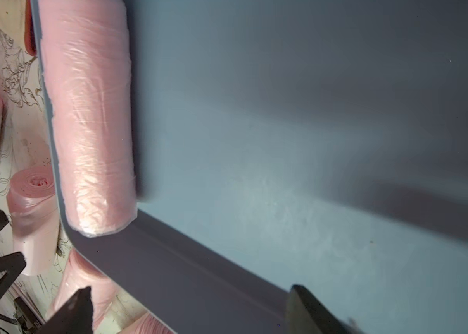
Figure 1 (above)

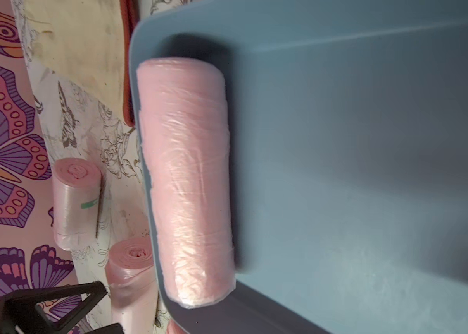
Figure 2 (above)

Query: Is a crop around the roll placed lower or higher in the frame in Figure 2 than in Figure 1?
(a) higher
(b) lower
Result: b
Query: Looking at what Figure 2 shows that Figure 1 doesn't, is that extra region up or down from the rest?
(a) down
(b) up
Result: b
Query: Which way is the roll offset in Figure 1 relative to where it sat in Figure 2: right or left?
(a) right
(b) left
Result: b
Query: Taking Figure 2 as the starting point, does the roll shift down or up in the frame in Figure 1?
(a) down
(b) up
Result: b
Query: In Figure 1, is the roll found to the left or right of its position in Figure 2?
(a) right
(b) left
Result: b
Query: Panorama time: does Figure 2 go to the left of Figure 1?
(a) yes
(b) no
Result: a
